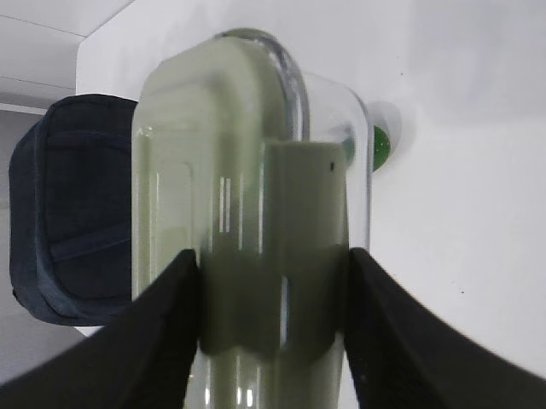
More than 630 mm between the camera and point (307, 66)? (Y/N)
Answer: N
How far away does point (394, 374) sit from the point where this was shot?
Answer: Around 74 mm
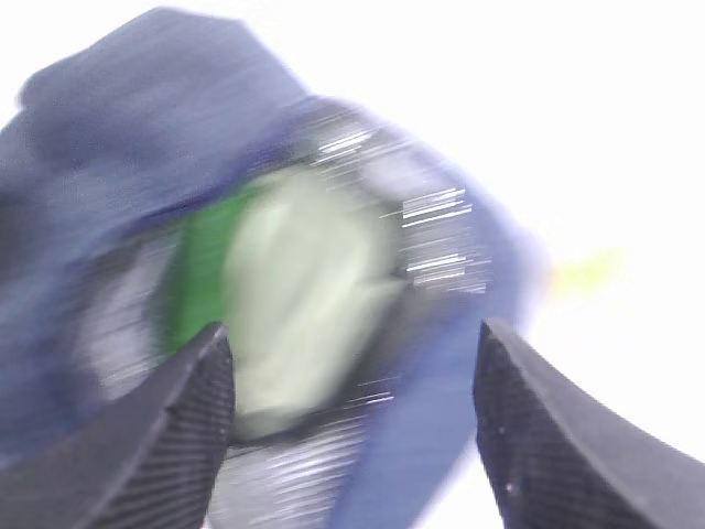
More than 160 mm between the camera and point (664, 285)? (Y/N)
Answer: Y
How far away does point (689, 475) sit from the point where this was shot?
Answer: Around 65 mm
